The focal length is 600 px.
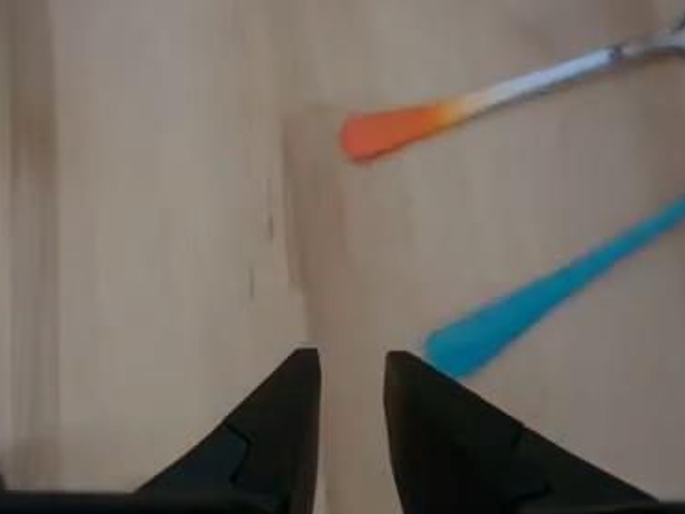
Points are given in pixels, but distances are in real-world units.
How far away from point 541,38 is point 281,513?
21.2cm

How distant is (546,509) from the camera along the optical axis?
0.056m

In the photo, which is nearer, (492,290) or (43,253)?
(492,290)

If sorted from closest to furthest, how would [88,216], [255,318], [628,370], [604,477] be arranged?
[604,477], [628,370], [255,318], [88,216]

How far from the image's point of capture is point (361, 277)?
0.222 meters

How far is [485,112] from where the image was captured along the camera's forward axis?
22.3cm

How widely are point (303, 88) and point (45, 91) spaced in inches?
5.19

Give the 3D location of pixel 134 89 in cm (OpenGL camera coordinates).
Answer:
(-9.4, 7.5, -26.7)

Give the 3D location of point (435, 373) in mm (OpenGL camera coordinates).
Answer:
(14, -18, -94)

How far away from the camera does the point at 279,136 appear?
0.243 m

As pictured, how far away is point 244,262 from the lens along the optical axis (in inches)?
9.25

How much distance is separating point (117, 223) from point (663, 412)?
216mm

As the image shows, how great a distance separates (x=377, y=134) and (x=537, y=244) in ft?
0.232

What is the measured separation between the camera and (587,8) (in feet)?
0.728

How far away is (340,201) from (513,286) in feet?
0.231

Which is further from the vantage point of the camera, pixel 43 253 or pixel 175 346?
pixel 43 253

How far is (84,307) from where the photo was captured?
250 mm

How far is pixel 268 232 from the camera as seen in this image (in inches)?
9.25

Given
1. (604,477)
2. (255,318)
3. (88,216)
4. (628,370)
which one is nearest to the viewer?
(604,477)

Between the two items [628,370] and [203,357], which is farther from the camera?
[203,357]

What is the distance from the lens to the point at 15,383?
0.823 feet

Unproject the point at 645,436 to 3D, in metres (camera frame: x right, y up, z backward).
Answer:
(0.093, -0.056, -0.187)

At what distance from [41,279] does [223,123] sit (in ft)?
0.351
